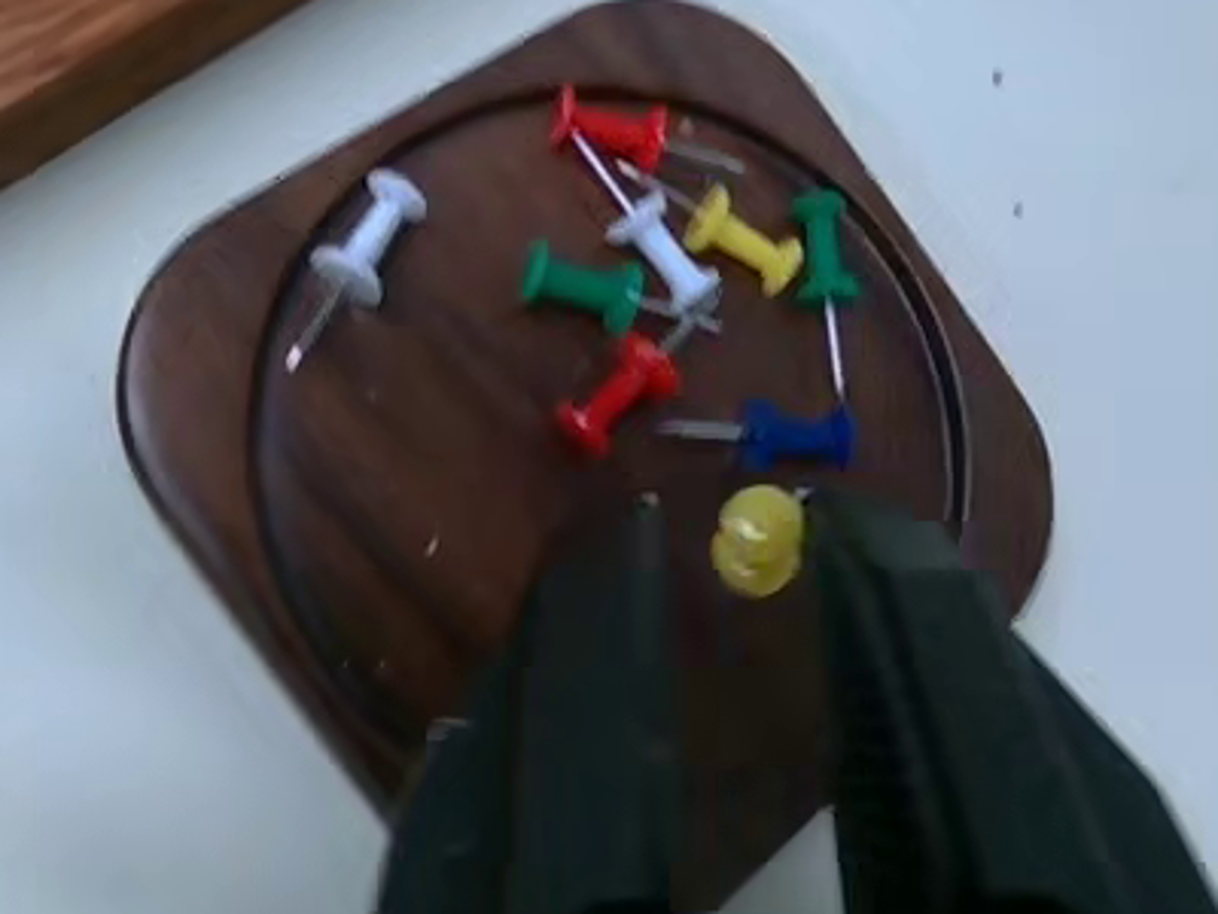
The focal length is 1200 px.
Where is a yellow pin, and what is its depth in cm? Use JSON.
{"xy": [756, 537], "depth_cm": 11.0}
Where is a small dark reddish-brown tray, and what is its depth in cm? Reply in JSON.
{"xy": [257, 406], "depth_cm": 12.2}
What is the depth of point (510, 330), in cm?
13.2
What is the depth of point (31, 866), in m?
0.114
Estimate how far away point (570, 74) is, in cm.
14.0
